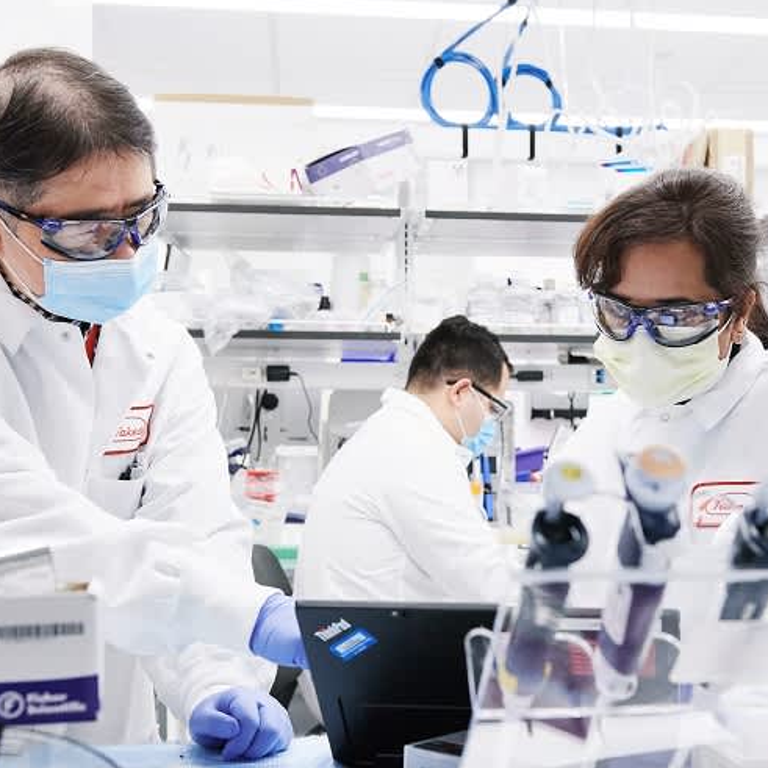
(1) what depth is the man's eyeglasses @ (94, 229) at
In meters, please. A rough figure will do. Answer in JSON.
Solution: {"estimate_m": 1.3}
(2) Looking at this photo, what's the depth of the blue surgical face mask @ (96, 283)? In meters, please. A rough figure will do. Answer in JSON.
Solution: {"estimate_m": 1.3}
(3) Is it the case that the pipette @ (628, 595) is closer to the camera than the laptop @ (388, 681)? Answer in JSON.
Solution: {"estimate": true}
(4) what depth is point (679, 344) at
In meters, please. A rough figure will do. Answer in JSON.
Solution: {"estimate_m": 1.4}
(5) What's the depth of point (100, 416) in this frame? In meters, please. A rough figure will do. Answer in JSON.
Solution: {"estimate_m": 1.5}
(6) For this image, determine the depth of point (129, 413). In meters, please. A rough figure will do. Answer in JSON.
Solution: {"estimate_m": 1.5}
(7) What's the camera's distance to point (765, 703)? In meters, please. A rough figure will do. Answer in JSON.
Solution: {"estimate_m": 0.8}
